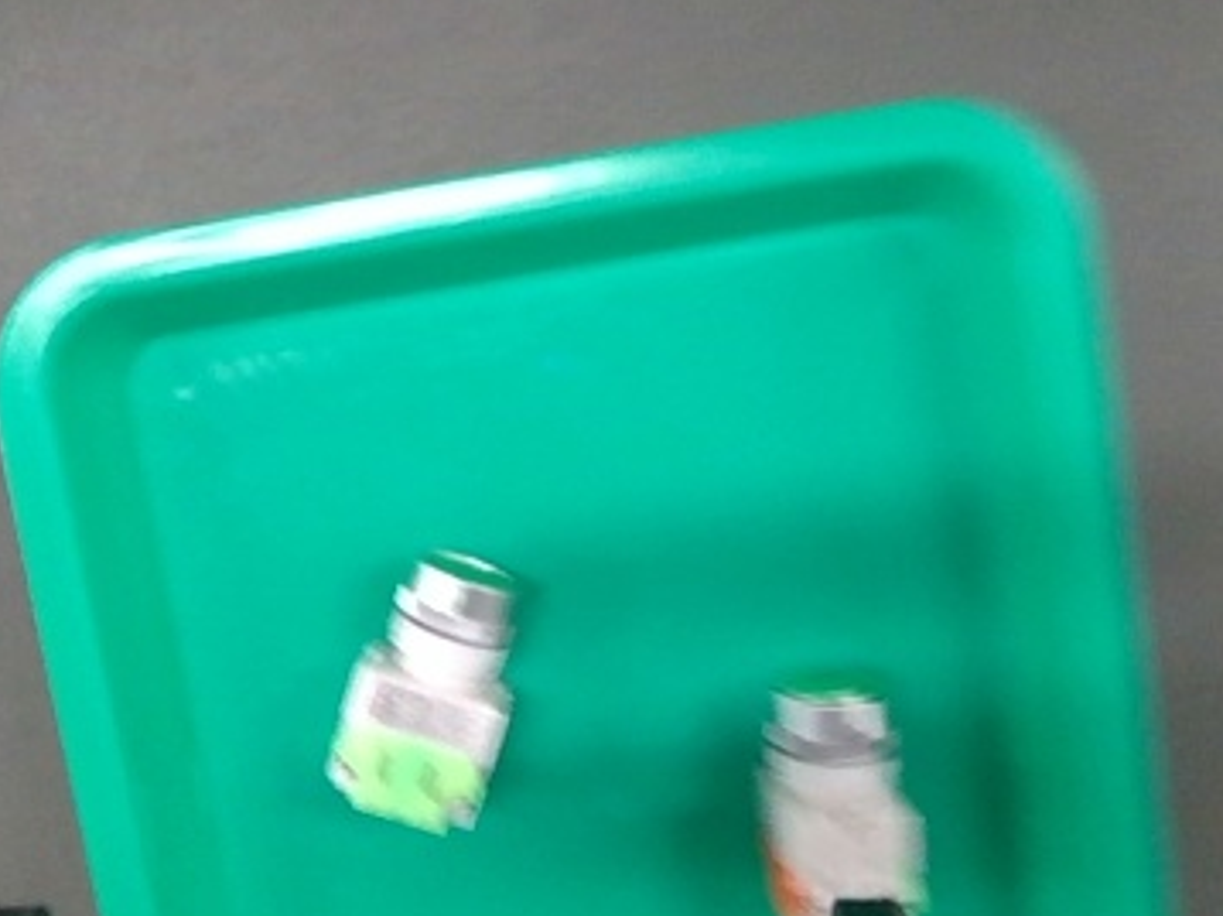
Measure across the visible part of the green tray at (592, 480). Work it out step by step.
Physical size ≈ 27.1 cm
Edges: (79, 826), (1149, 641)
Size in the image = √((1149 − 79)² + (826 − 641)²) = 1086 px
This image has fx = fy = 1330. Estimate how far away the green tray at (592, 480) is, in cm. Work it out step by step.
Depth = focal length × physical size / size in the image = 1330 × 27.1 / 1086 = 33.2 cm
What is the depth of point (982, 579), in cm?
34.7
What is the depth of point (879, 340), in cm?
34.3
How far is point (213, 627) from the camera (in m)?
0.357
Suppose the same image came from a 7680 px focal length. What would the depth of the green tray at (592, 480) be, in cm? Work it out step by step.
Depth = focal length × physical size / size in the image = 7680 × 27.1 / 1086 = 191.6 cm
